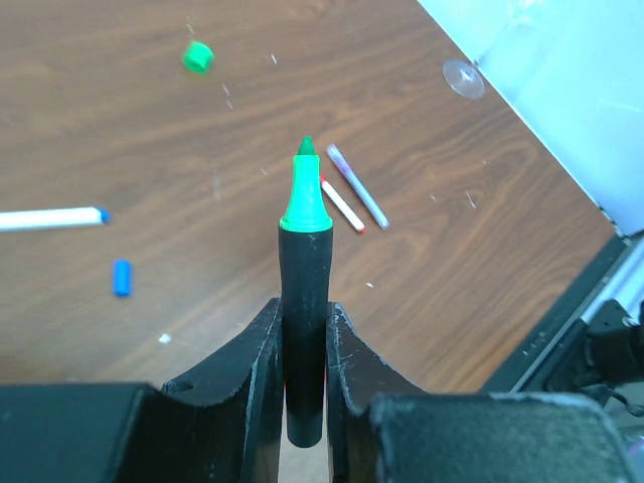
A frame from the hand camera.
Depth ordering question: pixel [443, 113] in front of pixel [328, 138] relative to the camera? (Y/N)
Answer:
N
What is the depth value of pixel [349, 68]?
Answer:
565mm
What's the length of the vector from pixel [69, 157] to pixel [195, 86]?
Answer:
163mm
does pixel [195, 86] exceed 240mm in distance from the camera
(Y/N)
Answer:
Y
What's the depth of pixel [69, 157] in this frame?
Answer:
379mm
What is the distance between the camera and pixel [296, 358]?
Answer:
125mm
